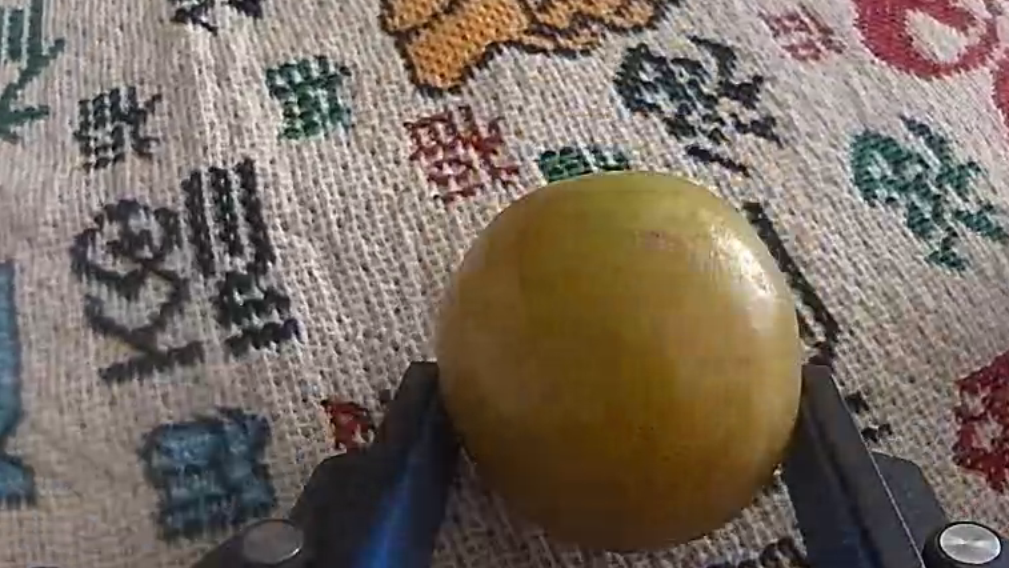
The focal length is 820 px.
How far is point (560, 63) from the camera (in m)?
0.18
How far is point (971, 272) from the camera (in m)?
0.17
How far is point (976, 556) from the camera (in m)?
0.07
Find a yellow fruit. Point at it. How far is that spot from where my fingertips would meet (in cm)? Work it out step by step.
Where the fingertips would meet: at (612, 388), depth ~ 13.1 cm
Yellow fruit: at (620, 340), depth ~ 9.4 cm
Ahead = object depth - fingertip depth = 9.4 - 13.1 = -3.7 cm
Right of the fingertips ~ 0.1 cm
Down from the fingertips ~ -1.6 cm
Straight-line distance = sqrt(ahead**2 + right**2 + down**2) = sqrt((-3.7)**2 + 0.1**2 + (-1.6)**2) = 4.0 cm
